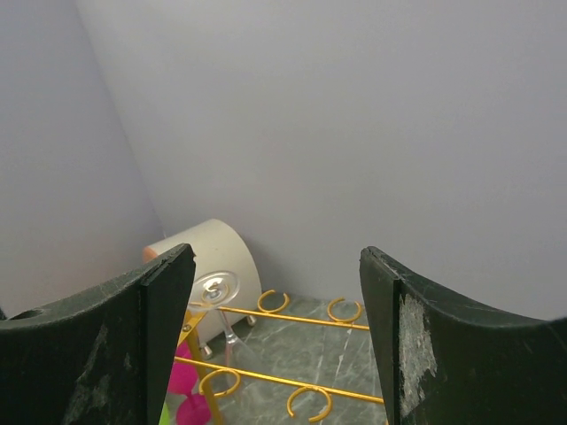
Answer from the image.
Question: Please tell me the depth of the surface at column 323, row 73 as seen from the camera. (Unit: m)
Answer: Estimated at 0.630 m.

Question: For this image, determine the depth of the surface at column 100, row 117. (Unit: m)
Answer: Estimated at 0.802 m.

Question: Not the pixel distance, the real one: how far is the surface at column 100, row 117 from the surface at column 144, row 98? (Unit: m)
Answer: Just about 0.113 m.

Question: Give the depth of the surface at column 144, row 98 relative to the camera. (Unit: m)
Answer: Looks like 0.800 m.

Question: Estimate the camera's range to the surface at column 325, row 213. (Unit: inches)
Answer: Approximately 30.1 in.

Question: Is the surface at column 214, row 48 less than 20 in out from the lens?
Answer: No

